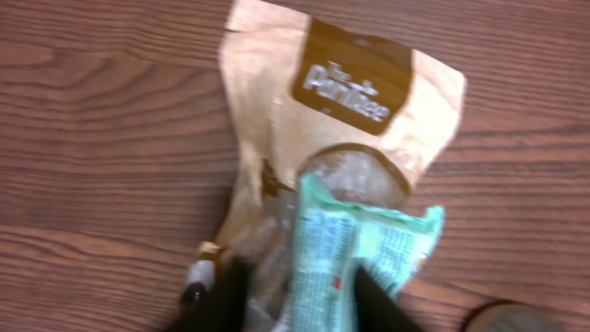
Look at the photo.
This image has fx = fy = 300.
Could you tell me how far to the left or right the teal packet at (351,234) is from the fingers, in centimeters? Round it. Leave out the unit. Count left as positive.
-3
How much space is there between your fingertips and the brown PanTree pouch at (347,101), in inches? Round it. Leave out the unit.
4
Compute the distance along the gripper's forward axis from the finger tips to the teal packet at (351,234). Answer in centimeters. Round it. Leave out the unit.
4
